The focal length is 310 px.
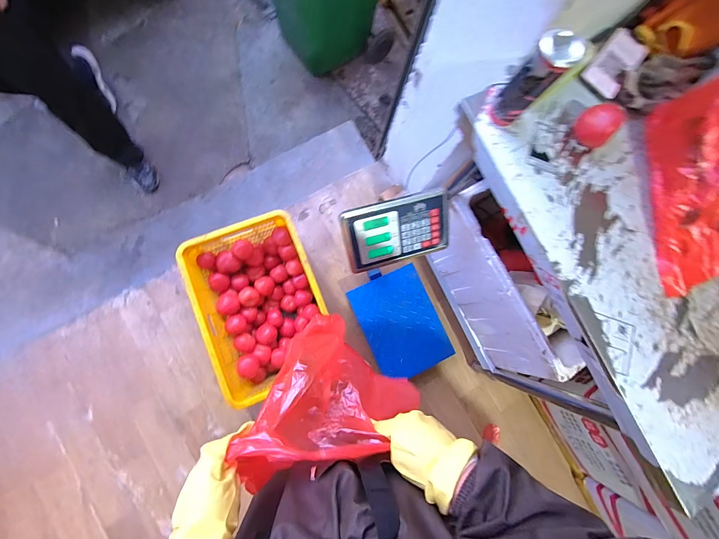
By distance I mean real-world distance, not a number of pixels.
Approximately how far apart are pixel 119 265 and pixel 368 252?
1243 mm

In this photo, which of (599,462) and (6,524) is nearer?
(599,462)

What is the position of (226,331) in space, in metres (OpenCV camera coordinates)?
(-0.420, 0.195, 0.966)

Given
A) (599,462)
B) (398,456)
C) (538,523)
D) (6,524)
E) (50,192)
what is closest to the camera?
(538,523)

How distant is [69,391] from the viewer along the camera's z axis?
1084 millimetres

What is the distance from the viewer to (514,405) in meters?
1.097

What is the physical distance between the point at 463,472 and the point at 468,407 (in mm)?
863

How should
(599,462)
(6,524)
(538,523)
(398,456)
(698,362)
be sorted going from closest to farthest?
(538,523) < (398,456) < (698,362) < (599,462) < (6,524)

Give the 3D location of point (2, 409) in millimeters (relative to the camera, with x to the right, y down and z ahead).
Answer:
(-1311, 513, 1122)

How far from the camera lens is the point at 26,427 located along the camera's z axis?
1109 millimetres

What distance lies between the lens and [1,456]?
1.108 metres

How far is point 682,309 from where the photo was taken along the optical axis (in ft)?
1.627

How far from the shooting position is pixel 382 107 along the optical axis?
152.0 centimetres

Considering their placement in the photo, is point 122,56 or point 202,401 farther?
point 122,56

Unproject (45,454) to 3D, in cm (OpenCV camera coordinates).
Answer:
(-112.8, 66.5, 110.0)

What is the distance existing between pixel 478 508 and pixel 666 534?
865mm

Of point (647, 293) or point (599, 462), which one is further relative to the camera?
point (599, 462)

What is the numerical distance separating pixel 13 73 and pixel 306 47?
1062 mm

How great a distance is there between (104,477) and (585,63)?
1.775 meters

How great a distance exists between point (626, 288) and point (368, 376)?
18.34 inches

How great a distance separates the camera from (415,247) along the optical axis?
66.5cm

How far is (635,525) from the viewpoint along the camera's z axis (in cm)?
82.8

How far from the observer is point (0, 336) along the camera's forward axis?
1.253 metres
